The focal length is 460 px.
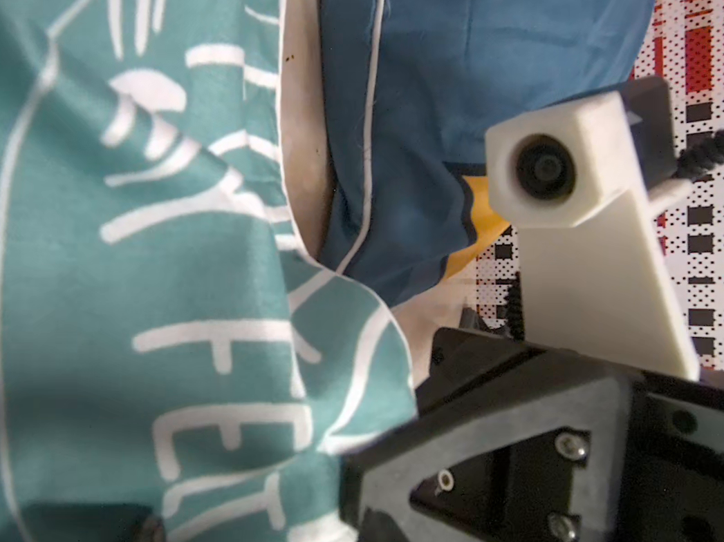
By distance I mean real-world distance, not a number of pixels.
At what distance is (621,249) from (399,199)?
0.328ft

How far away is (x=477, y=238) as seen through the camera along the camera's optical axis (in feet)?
0.887

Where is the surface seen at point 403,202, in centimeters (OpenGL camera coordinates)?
(1.7, 3.1, -23.4)

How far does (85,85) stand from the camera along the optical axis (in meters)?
0.070

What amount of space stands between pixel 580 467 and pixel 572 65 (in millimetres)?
183

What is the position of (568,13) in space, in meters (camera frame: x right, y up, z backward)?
(0.089, 0.109, -0.238)

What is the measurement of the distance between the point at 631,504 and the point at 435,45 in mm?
178

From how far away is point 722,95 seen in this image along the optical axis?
615 mm

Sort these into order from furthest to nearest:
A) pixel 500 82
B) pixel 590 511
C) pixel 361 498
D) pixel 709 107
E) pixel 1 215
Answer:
pixel 709 107, pixel 500 82, pixel 590 511, pixel 361 498, pixel 1 215

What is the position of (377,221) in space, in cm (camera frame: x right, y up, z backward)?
(0.5, 2.2, -23.4)

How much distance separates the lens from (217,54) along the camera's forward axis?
0.347 feet

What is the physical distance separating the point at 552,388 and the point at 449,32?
0.155 metres

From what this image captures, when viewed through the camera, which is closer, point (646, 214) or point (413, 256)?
point (646, 214)

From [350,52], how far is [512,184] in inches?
4.28

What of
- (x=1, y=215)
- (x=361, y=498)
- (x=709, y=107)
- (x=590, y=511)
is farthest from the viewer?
(x=709, y=107)

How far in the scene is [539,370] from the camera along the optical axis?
0.146 m

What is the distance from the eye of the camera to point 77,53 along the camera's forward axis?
0.235 ft

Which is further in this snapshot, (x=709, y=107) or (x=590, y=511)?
(x=709, y=107)

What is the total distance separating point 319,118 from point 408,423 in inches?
6.31

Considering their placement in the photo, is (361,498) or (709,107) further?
(709,107)

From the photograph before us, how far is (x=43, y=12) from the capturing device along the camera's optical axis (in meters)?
0.064

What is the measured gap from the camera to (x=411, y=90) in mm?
225

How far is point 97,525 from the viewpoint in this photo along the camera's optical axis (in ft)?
0.295
